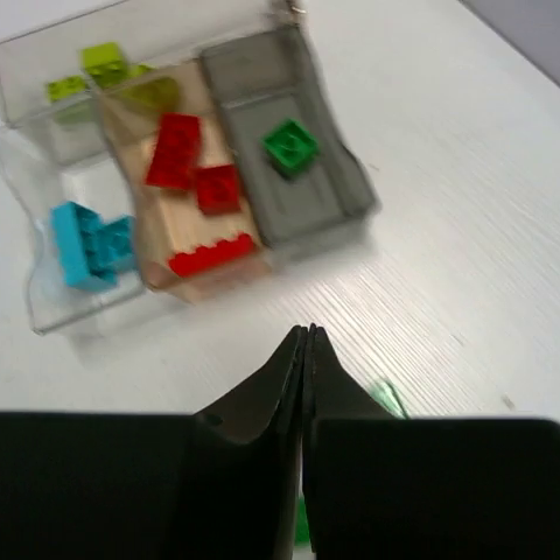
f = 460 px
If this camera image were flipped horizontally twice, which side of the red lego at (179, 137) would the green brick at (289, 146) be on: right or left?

right

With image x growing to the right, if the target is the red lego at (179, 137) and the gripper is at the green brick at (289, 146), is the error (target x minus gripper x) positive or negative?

negative

